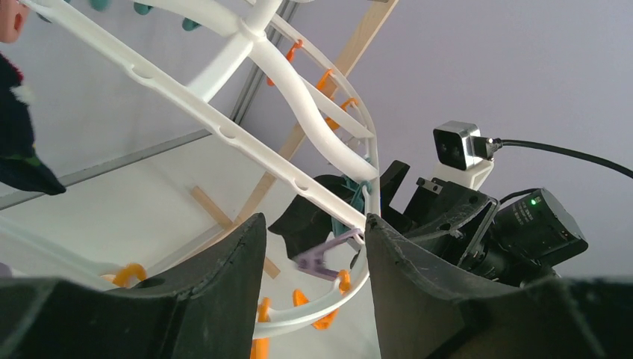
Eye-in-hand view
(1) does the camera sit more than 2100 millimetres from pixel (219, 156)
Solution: no
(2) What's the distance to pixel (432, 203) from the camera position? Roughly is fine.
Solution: 318 millimetres
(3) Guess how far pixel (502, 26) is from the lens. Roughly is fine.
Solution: 597 millimetres
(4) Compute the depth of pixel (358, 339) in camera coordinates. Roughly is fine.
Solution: 718 millimetres
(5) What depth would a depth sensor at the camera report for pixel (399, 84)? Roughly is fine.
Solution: 723 millimetres
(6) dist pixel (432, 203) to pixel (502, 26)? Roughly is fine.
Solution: 480 millimetres
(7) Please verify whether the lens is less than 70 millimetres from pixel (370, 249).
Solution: no
